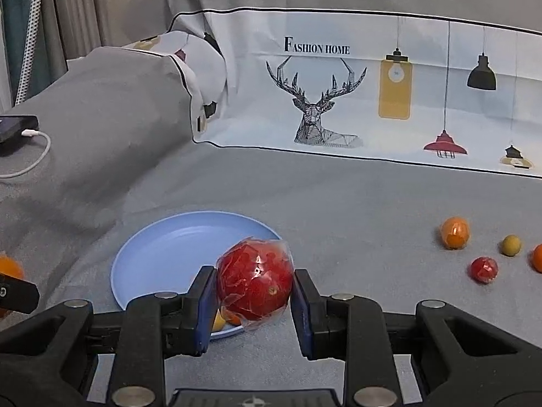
First claim: the bare orange tangerine located at [453, 231] is not nearer the camera than the red round fruit located at [255, 273]. Second claim: the red round fruit located at [255, 273] is not nearer the camera than the bare orange tangerine located at [453, 231]. Which is mistaken, the first claim or the second claim?

the second claim

If you packed items into a bag while scanning the picture left to right, would the yellow round fruit located at [511, 243] go in after the red round fruit located at [255, 273]?

yes

If the yellow round fruit located at [511, 243] were shoved sideways into the red round fruit located at [255, 273], which side of the yellow round fruit located at [511, 243] would take the hit, left or right, as the camera sees it?

left

If the bare orange tangerine located at [453, 231] were slid straight up to the top edge of the photo, would it still be in the left half?

no

